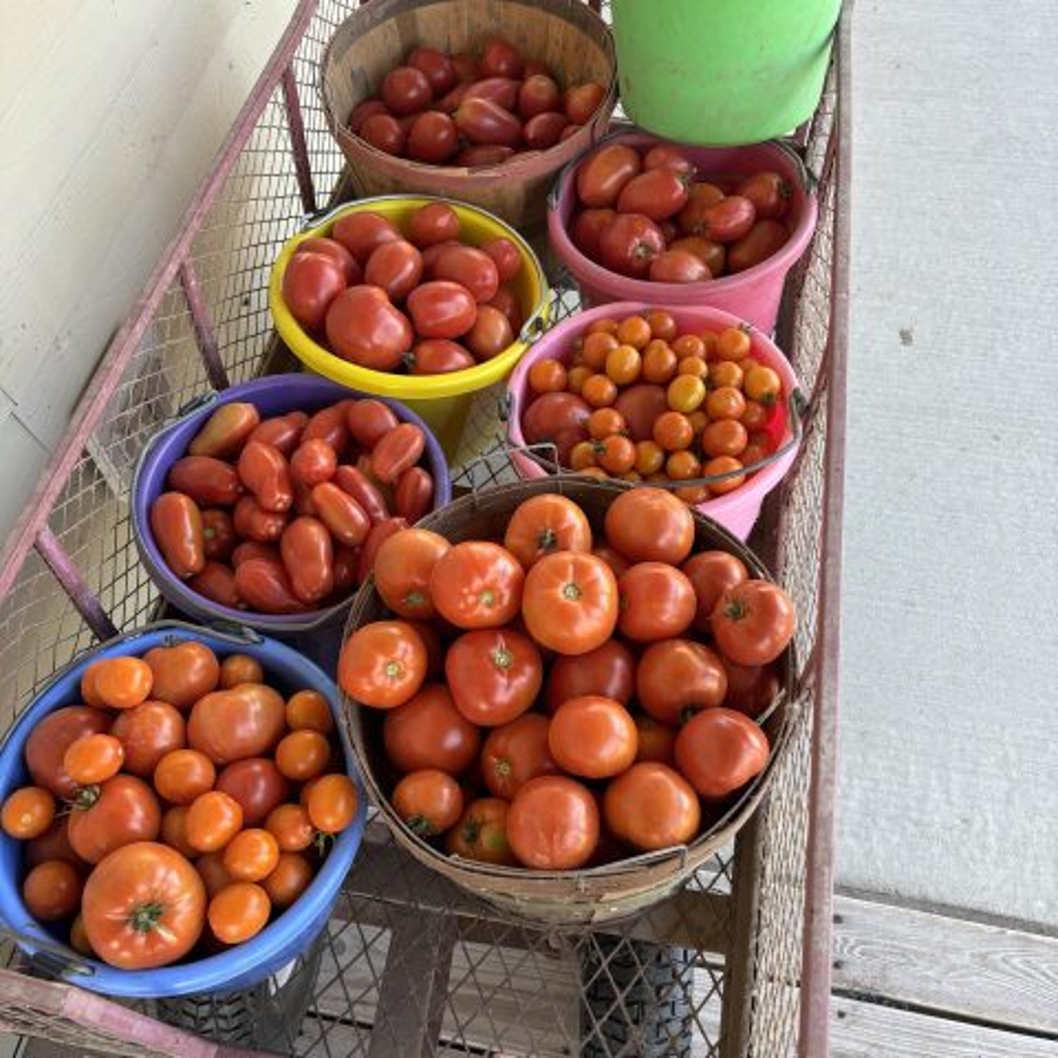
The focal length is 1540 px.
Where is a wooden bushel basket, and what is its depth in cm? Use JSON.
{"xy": [587, 882], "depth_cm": 121.0}
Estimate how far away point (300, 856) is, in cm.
133.8
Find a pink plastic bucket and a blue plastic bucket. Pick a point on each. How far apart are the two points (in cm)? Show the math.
Pink plastic bucket: at (686, 320), depth ≈ 168.1 cm
Blue plastic bucket: at (267, 406), depth ≈ 165.2 cm
Difference in the image plane ≈ 46.4 cm
Depth difference = 168.1 - 165.2 = 2.9 cm
Total distance = sqrt(difference in the image plane^2 + depth difference^2) = sqrt(46.4^2 + 2.9^2) = 46.5 cm
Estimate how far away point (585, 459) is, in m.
1.569
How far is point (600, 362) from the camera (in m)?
1.644
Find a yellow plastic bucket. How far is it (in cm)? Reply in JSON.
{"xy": [419, 389], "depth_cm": 159.9}
